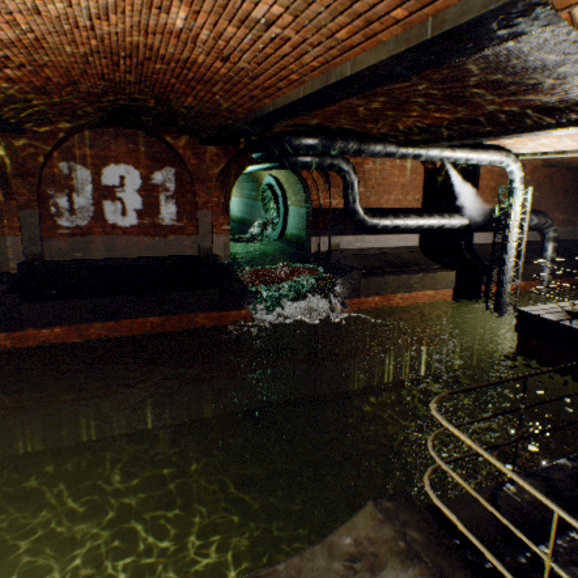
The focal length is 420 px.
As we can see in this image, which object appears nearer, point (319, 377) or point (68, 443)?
point (68, 443)

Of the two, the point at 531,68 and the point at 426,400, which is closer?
the point at 531,68

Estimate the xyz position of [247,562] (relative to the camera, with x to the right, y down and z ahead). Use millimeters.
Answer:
(-883, 6151, 9842)

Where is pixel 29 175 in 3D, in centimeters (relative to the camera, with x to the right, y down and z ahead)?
(-734, -326, 1236)

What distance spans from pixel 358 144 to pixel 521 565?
9.84 metres

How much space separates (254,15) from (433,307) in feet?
47.1

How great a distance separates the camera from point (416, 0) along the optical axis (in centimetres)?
273

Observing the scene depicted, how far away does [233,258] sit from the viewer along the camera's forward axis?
63.4 feet

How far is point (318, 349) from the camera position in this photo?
48.7 ft

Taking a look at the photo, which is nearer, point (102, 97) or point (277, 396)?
point (102, 97)

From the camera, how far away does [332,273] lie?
15.0 m

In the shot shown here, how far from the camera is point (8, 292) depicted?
11.3 m

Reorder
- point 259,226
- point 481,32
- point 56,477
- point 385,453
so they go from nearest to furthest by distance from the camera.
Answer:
point 481,32, point 56,477, point 385,453, point 259,226

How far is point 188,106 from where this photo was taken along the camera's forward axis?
8183 mm

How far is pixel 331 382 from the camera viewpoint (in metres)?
15.3

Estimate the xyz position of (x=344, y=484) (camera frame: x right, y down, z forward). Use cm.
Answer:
(167, 566, 1238)

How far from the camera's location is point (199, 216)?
14348mm

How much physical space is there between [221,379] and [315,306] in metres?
3.94

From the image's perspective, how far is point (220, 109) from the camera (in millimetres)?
7735

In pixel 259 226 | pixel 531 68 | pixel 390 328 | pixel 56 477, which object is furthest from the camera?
pixel 259 226

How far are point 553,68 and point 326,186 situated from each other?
10910 mm

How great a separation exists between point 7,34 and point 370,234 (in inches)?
551

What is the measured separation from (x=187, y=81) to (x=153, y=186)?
8022 mm
